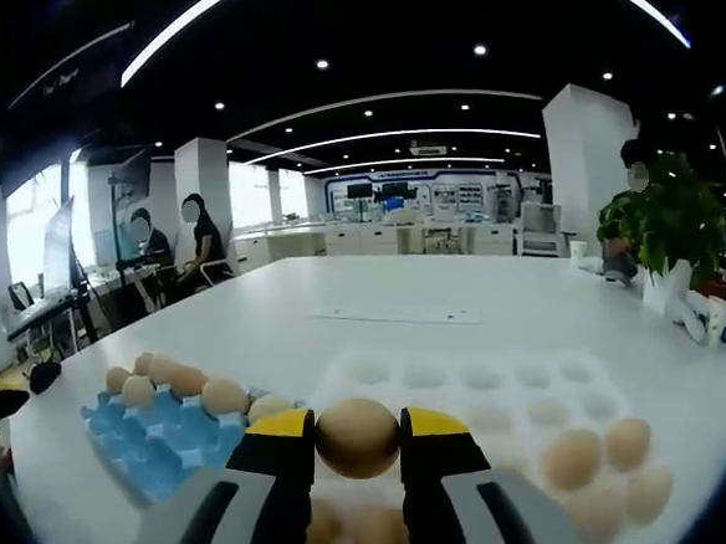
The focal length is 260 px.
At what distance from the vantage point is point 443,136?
5.187 m

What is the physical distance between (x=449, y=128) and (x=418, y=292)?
5390mm

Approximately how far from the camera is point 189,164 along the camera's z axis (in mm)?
3526

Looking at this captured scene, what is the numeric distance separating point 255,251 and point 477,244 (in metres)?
2.674

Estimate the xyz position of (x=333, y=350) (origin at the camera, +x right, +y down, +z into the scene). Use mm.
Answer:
(-40, 108, 348)

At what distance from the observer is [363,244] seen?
9.138ft

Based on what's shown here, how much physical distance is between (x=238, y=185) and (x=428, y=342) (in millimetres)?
6340

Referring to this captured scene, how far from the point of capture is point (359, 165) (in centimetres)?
591.6

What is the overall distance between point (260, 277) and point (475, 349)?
2.336ft

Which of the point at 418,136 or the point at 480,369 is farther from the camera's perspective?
the point at 418,136

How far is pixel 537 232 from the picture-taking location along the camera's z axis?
2.298 meters

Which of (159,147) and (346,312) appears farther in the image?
(159,147)

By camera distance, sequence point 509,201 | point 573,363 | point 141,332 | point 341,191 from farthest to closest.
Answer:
point 341,191 → point 509,201 → point 141,332 → point 573,363

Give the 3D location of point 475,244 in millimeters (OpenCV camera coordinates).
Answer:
(1154, -298, 2522)

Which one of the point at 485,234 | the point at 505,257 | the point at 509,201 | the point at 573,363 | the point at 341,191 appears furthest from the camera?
the point at 341,191

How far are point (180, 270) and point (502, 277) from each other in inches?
107.15

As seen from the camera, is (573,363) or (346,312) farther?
(346,312)

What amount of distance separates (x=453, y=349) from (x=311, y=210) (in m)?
6.211

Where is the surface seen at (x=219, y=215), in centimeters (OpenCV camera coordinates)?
(-258.9, -106.3, 418.9)

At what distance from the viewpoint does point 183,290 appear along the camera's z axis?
6.259ft

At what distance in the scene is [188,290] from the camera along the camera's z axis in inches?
75.47

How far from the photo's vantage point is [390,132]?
502.2 centimetres

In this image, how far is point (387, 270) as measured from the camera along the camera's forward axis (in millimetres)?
783
